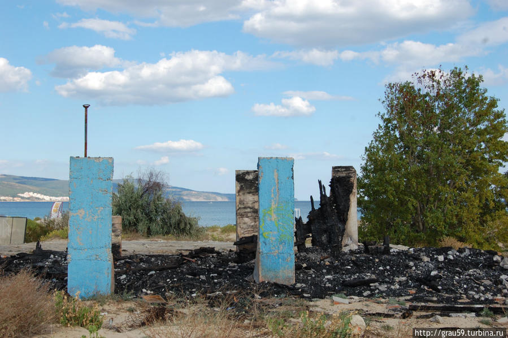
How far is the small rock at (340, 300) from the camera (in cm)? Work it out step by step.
Edges: (331, 298), (349, 302)
True size ≈ 27.5 cm
Size in pixels = √((349 - 331)² + (302 - 298)²) = 18 px
Focal length ≈ 480 px
Depth = focal length × true size / size in pixels = 480 × 27.5 / 18 = 733.3 cm
